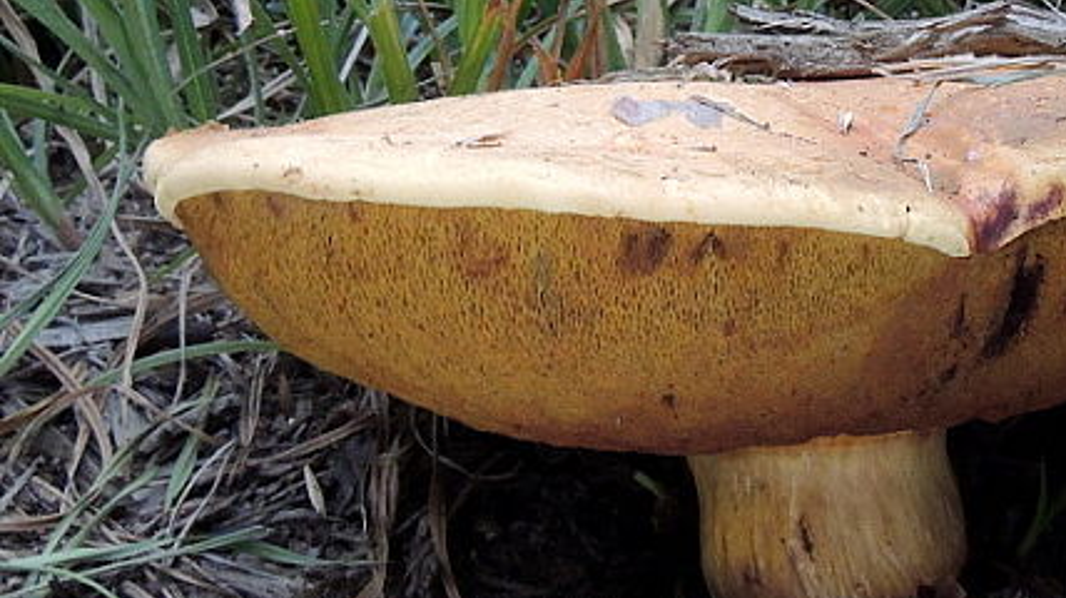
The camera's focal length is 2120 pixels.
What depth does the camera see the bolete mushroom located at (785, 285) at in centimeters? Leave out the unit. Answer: 24.4
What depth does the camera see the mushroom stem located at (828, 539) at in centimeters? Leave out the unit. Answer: 30.9
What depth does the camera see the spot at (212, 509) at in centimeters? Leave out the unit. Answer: 33.3
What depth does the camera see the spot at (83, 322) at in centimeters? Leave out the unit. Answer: 37.0
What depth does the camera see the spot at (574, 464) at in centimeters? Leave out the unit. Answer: 35.2
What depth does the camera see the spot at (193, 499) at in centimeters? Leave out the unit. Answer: 33.7
